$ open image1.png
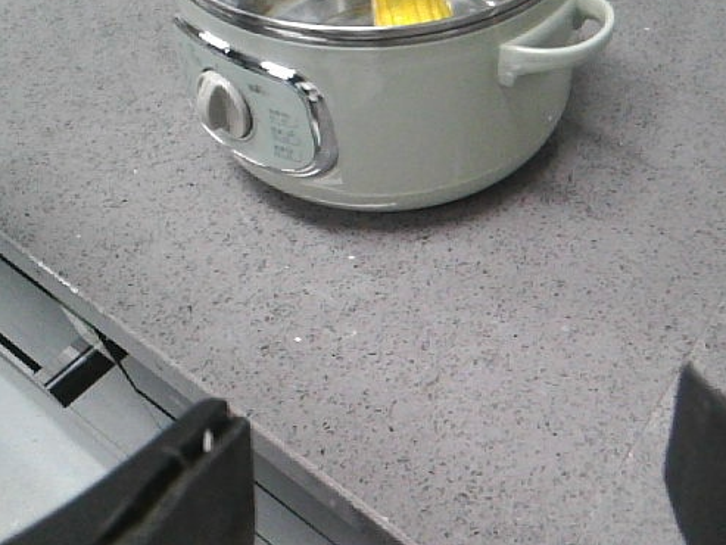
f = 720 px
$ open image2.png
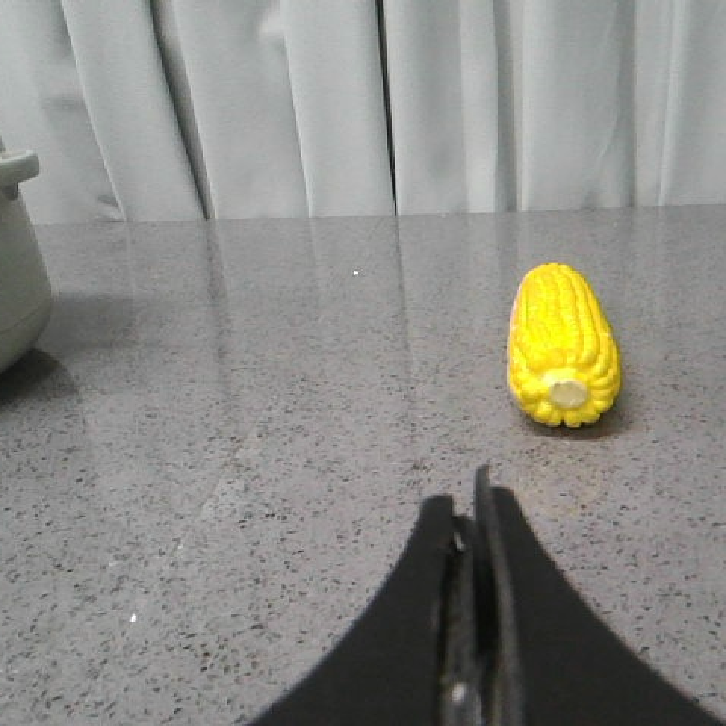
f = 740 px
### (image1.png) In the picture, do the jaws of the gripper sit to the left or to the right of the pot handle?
left

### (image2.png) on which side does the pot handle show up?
left

